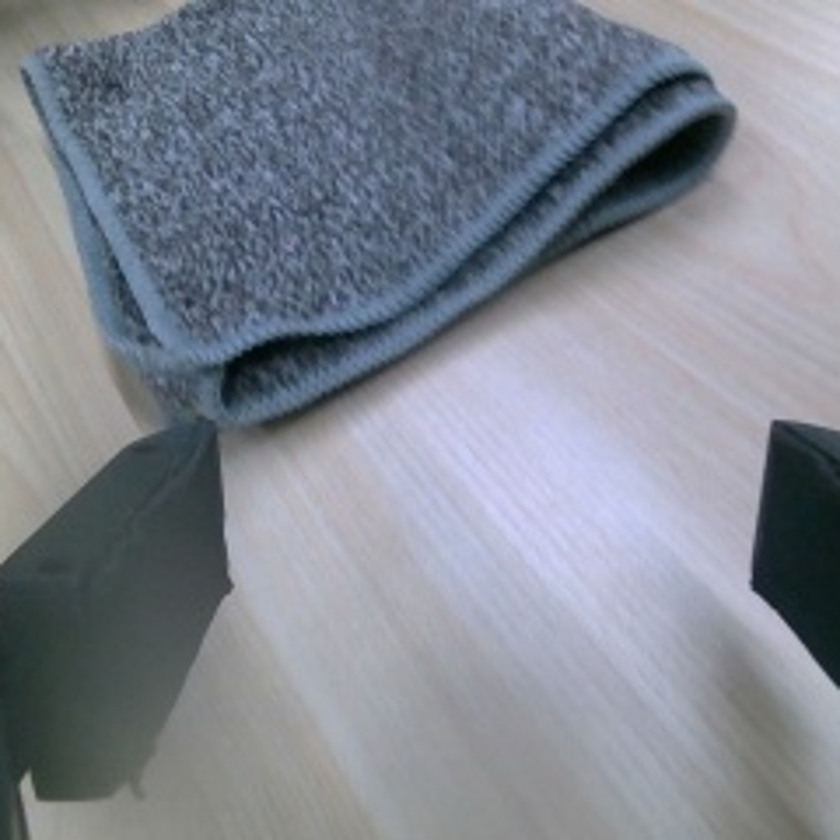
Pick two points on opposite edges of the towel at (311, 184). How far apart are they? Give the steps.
True span ≈ 14.1 cm
Edge pixels: (81, 258), (695, 63)
Apparent span = sqrt((695 - 81)^2 + (258 - 63)^2) = 644 px
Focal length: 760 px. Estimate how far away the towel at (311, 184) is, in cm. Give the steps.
Distance from the camera = focal length * true span / apparent span = 760 * 14.1 / 644 = 16.6 cm
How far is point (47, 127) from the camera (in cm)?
20.0
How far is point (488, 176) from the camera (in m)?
0.159
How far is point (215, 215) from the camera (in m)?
0.168
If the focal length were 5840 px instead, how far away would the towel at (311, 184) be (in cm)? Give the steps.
Distance from the camera = focal length * true span / apparent span = 5840 * 14.1 / 644 = 127.9 cm
